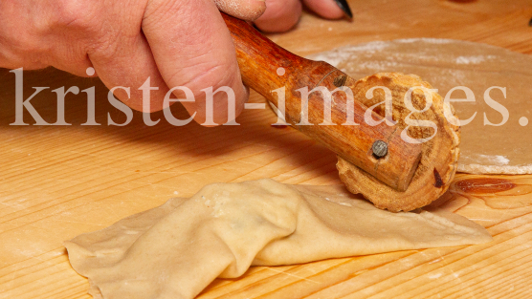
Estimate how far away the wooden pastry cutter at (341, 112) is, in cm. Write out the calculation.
Edges: (223, 13), (447, 187)
True size across the line of sight ≈ 9.6 cm
Size in pixels = √((447 - 223)² + (187 - 13)²) = 284 px
Focal length ≈ 2370 px
Distance = focal length × true size / size in pixels = 2370 × 9.6 / 284 = 80.1 cm
